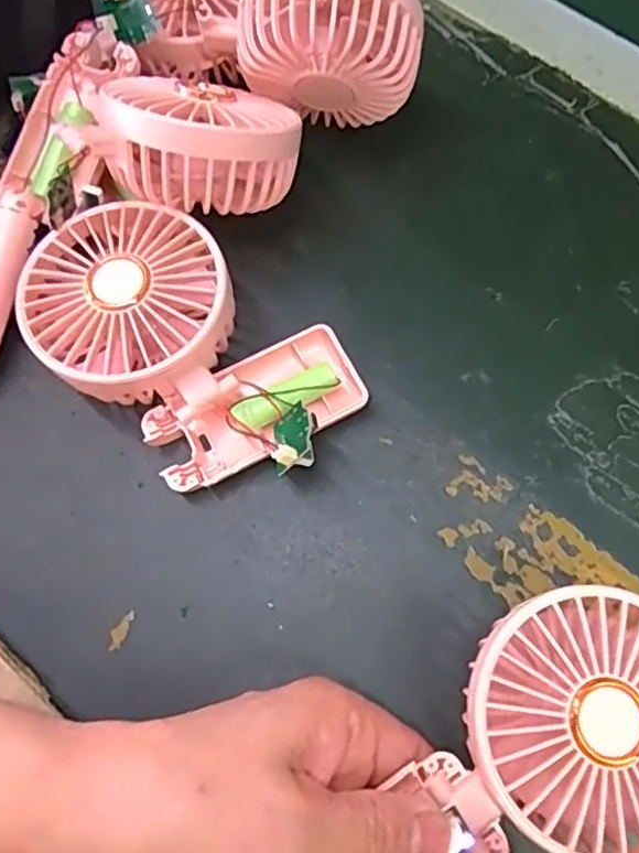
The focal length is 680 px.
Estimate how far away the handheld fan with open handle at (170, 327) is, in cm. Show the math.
Edge pixels: (65, 222), (311, 464)
Actual size: about 15.2 cm
Size in pixels = sqrt((311 - 65)^2 + (464 - 222)^2) = 345 px
Distance = focal length * actual size / size in pixels = 680 * 15.2 / 345 = 30.0 cm
